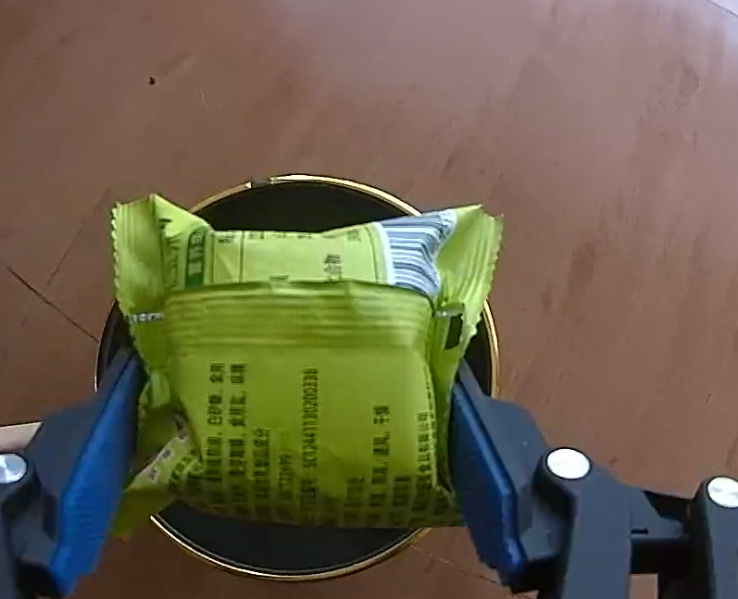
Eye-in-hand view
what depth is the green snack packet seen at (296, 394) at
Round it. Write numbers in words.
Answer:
ten centimetres
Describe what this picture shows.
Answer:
A gripper with blue-padded jaws holds a yellow-green wrapped packet above a dark round object with a gold rim, on a reddish-brown surface.
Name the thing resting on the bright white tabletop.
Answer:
The surface is reddish-brown, not white
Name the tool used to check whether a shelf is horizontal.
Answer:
A spirit level
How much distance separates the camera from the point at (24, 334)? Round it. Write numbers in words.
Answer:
sixty-two centimetres
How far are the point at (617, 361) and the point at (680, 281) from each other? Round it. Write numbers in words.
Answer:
twelve centimetres
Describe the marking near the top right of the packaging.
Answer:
Dark and white barcode stripes
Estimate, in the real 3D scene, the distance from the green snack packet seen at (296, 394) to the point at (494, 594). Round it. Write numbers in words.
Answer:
fifty-four centimetres
